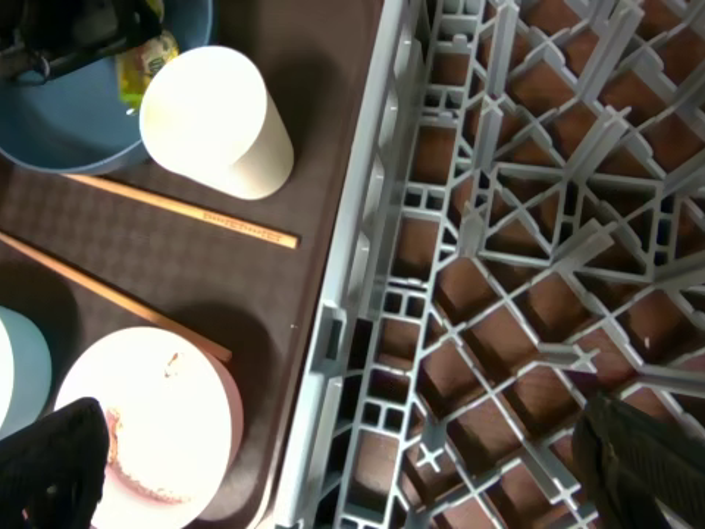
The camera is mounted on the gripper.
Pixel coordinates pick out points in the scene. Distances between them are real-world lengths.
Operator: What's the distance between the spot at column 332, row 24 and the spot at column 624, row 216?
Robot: Approximately 242 millimeters.
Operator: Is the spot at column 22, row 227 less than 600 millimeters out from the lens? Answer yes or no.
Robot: Yes.
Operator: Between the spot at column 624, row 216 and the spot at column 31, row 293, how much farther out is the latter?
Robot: Roughly 72 millimeters.
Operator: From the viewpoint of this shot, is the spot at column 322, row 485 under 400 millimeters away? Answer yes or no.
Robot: Yes.
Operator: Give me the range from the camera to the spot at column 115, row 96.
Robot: About 377 millimeters.
